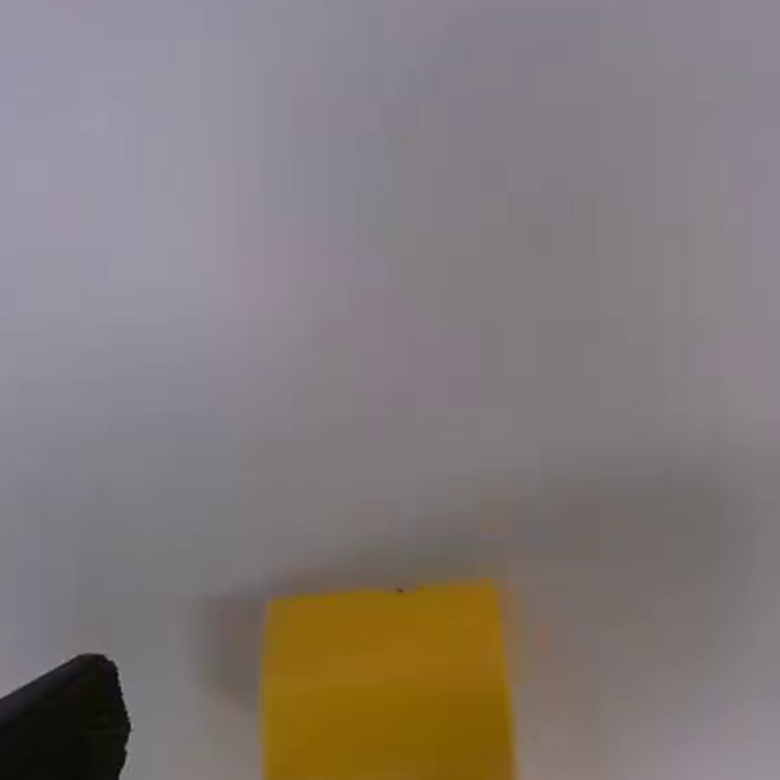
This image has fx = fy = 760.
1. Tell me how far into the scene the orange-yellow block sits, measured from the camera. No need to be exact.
0.09 meters
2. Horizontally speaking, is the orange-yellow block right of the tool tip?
No
